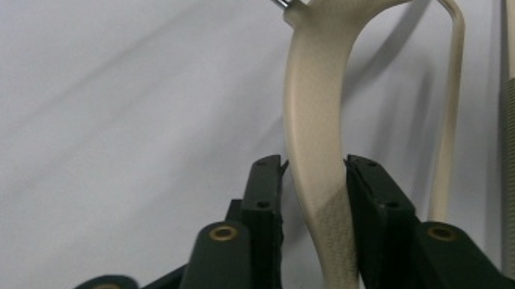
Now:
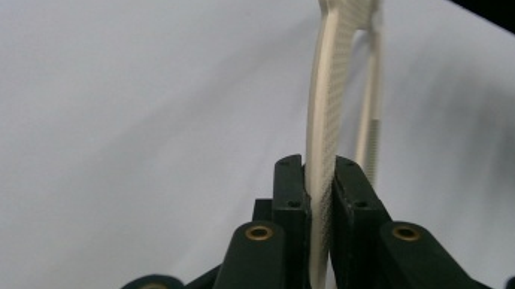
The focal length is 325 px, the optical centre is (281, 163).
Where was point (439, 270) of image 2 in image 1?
on the gripper
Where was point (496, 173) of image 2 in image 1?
out of view
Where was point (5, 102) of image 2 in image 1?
out of view
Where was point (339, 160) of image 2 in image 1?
on the gripper
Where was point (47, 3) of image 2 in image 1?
out of view
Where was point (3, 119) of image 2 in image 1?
out of view
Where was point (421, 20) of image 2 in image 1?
out of view
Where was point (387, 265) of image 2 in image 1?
on the gripper
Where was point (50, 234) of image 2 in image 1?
[82, 227]
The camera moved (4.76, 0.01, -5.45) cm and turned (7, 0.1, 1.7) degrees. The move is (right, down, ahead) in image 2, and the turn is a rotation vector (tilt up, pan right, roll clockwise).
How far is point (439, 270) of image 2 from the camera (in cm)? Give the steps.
Same point in image 1: it moves with the camera, so can't triangulate
Estimated depth: about 5.8 cm
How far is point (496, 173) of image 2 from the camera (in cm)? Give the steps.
Same point in image 1: out of view, so can't triangulate
Estimated depth: about 23.8 cm
